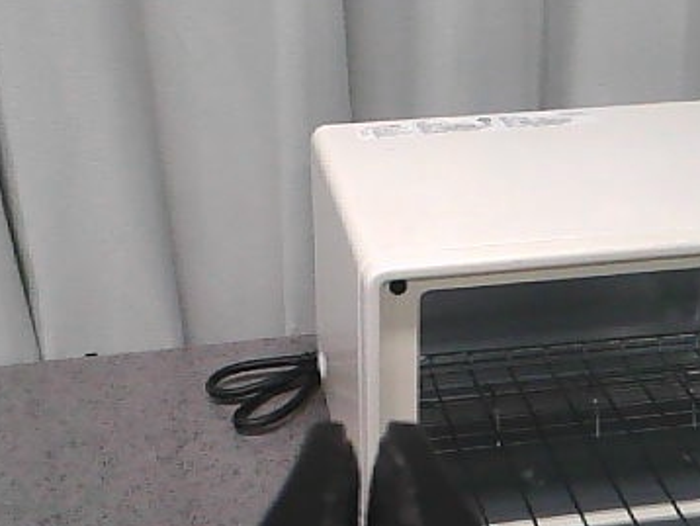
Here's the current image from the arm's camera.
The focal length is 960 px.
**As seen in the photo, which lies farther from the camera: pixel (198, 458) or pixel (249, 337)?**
pixel (249, 337)

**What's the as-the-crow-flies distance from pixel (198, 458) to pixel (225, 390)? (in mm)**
about 65mm

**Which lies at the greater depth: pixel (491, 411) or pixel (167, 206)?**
pixel (167, 206)

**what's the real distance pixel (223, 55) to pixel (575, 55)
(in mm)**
about 261mm

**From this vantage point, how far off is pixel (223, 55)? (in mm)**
about 669mm

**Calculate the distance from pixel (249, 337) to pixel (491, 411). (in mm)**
about 244mm

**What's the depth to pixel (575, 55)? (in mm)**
about 714mm

